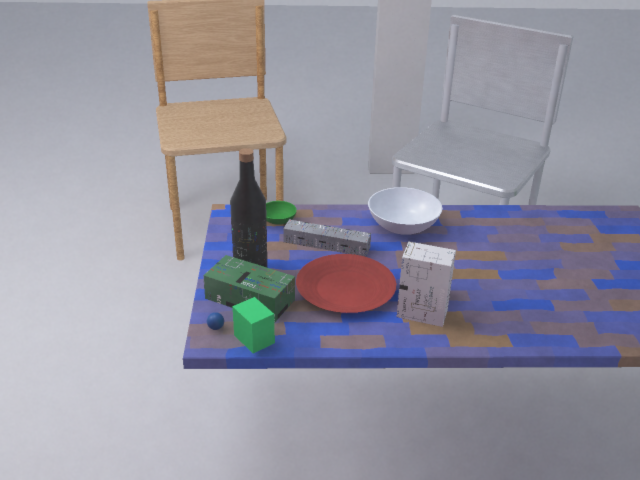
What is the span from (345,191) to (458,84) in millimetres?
775

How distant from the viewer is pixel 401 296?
1514 mm

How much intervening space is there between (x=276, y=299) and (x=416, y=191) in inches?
22.48

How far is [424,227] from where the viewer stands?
1773 millimetres

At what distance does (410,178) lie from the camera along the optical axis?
132.45 inches

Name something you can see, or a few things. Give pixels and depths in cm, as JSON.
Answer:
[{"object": "plate", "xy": [346, 283], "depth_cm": 163.7}]

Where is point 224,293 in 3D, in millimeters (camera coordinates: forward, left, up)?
(1550, 199, -112)

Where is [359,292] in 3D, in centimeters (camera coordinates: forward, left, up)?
(161.0, -8.6, -11.4)

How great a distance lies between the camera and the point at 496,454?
6.622 feet

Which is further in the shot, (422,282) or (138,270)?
(138,270)

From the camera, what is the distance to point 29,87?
4.207m

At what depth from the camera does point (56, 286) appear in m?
2.623

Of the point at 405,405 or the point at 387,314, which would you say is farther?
the point at 405,405

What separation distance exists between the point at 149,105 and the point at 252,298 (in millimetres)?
2802

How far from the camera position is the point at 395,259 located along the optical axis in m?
1.728

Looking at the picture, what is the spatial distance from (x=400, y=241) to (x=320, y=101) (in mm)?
2454

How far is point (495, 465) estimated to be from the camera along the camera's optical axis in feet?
6.517

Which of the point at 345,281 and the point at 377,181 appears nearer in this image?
the point at 345,281
